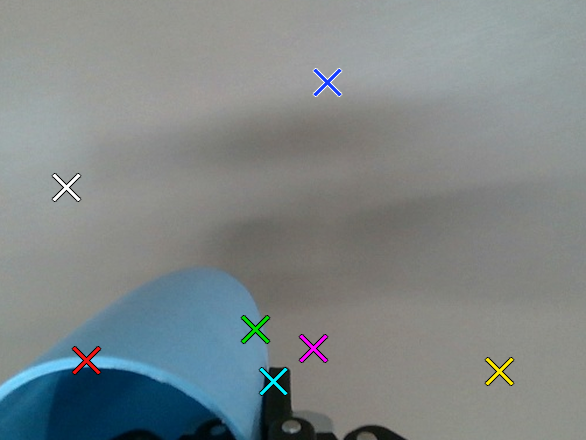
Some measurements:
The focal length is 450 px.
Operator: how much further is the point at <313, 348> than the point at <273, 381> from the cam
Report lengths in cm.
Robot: 15.3 centimeters
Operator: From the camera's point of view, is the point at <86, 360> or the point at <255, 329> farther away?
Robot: The point at <255, 329>
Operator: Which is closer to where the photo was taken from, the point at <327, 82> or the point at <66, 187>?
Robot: The point at <327, 82>
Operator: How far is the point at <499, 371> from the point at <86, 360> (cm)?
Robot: 25.9 centimeters
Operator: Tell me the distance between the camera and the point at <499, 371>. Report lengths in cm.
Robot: 28.2 centimeters
